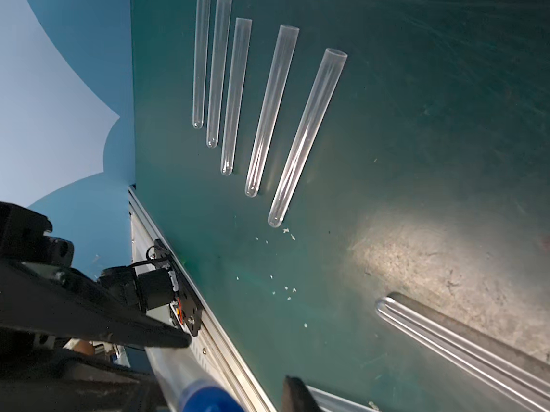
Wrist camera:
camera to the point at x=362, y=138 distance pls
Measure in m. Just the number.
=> 0.239
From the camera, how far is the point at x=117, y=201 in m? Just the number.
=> 0.732
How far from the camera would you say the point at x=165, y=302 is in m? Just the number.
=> 0.534
